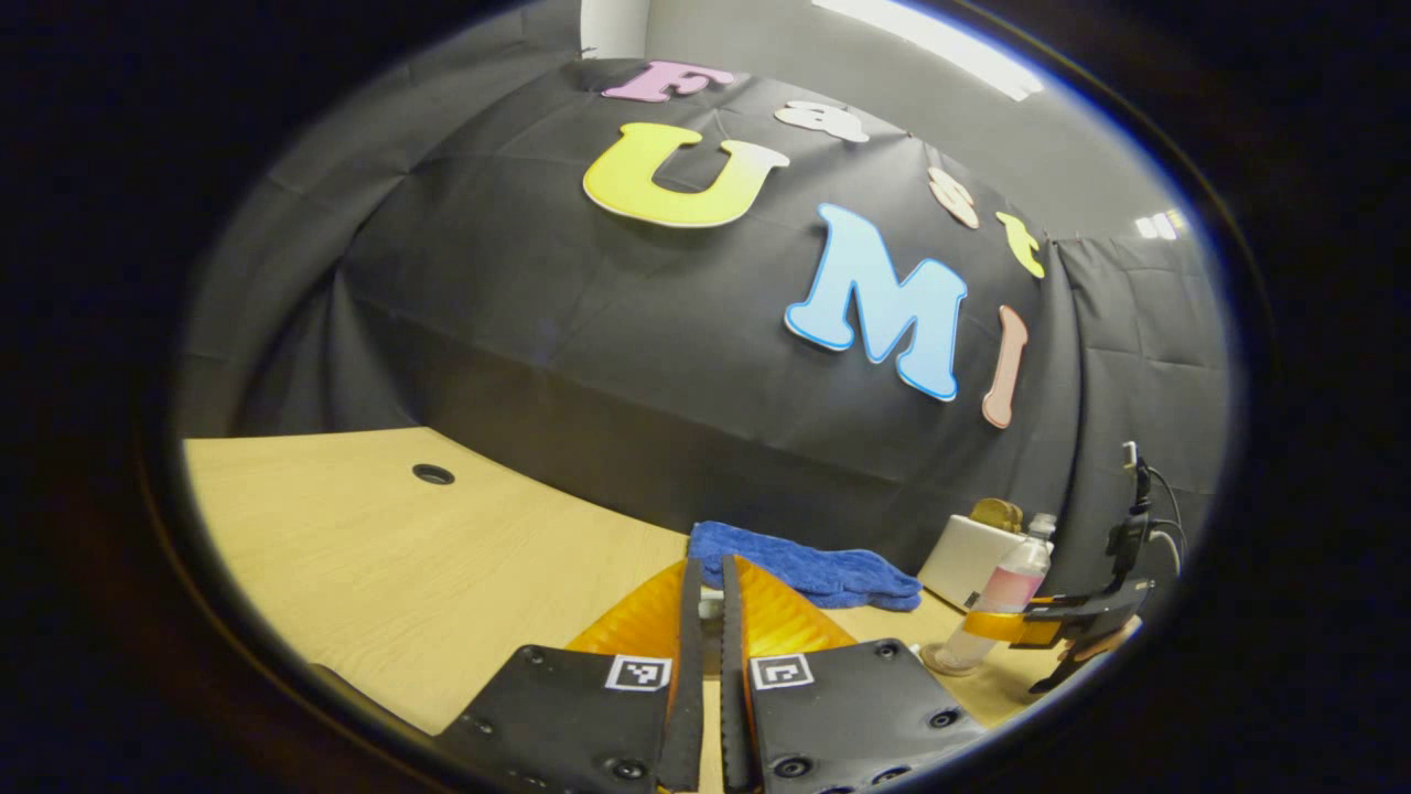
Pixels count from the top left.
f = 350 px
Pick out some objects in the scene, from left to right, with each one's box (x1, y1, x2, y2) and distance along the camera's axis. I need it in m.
- yellow letter U: [583, 122, 789, 227]; 0.462 m
- blue towel: [688, 522, 922, 611]; 0.404 m
- blue letter M: [785, 204, 967, 401]; 0.534 m
- white box: [917, 515, 1026, 612]; 0.426 m

